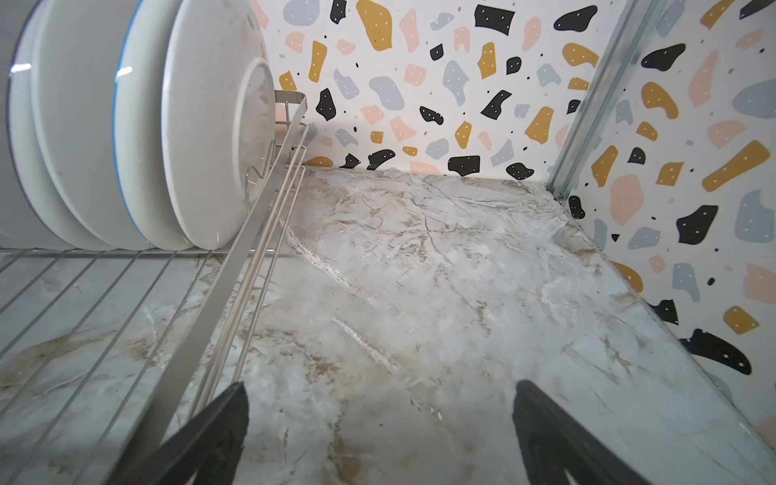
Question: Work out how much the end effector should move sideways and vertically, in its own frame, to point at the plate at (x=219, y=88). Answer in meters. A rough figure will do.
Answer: left 0.11m / up 0.09m

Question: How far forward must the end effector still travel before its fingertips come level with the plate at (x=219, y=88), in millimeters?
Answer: around 137mm

